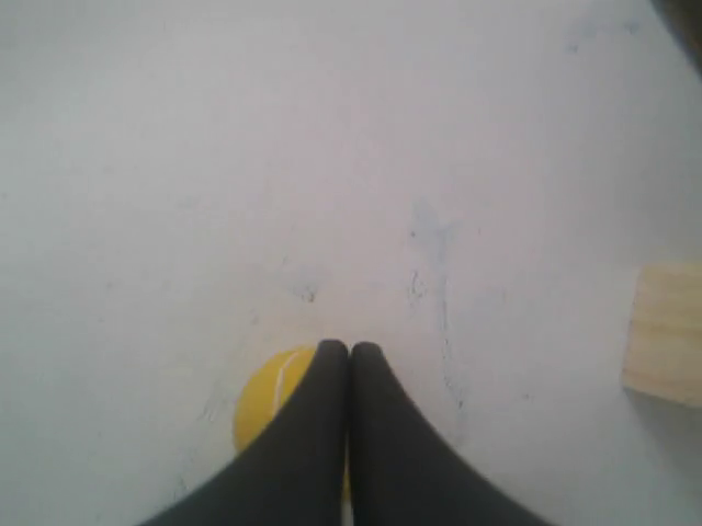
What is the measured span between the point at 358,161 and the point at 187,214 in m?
0.08

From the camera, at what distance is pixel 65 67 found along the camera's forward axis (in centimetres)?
24.3

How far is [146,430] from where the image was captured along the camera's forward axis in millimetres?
226

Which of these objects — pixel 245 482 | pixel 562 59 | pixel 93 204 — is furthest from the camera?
pixel 562 59

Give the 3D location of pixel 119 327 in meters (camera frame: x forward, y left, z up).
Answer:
(0.230, 0.098, -0.037)

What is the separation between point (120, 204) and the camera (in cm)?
23.7

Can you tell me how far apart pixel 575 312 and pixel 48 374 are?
0.752ft

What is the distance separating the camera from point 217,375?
23.2 cm

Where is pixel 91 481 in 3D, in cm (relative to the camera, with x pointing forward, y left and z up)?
(22.2, 10.5, -9.8)

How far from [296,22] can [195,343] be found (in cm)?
15.4

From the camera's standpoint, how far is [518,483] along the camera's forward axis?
23.6 centimetres

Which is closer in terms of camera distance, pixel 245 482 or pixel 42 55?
pixel 245 482

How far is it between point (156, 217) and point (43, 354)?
2.85 inches

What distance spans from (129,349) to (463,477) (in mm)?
193

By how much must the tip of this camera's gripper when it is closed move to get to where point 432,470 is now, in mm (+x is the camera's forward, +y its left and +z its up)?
(-49, -11, 2)

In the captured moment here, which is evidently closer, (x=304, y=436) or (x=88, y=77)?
(x=304, y=436)

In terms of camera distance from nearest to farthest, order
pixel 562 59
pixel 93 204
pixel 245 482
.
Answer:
pixel 245 482 → pixel 93 204 → pixel 562 59

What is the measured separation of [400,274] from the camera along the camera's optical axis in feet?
0.80

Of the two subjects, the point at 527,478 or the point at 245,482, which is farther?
the point at 527,478

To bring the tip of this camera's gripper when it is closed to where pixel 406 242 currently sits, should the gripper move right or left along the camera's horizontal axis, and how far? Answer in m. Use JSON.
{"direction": "right", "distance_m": 0.026}

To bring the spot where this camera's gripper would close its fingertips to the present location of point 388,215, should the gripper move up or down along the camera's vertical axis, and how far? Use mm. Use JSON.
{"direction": "up", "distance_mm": 43}

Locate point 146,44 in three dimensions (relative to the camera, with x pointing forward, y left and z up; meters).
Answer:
(0.248, 0.092, 0.089)

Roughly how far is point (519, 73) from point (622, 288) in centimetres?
11.2

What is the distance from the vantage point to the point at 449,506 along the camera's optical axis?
0.205 feet

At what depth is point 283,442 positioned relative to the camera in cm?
7.7

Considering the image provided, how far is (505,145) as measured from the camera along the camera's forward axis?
0.836 feet

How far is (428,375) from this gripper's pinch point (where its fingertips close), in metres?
0.13
